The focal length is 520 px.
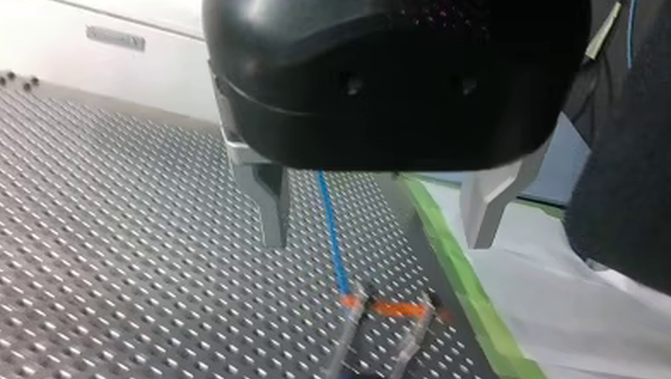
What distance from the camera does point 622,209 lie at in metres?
0.761

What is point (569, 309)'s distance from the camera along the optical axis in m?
0.590

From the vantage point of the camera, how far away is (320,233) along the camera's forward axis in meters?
0.566

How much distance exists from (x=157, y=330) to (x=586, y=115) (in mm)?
1153

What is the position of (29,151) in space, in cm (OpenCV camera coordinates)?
(-31.8, -4.0, 54.6)

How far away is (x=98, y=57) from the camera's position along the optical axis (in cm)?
114.9

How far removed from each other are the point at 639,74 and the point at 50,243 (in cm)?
78.4

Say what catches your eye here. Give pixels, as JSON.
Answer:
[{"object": "cable", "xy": [328, 221]}, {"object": "clip", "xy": [393, 311]}]

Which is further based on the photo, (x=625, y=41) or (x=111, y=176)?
(x=625, y=41)

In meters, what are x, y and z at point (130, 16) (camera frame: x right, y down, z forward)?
(-0.436, -0.368, 1.129)

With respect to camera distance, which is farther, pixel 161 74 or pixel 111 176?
pixel 161 74

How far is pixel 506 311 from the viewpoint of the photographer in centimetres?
53.4

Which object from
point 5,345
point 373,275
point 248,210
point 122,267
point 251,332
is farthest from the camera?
point 248,210

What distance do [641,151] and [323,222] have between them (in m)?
0.485

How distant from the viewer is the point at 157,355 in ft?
1.127

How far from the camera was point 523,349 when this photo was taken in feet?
1.564

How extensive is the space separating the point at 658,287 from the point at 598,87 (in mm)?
628

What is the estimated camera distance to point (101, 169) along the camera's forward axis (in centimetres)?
55.4
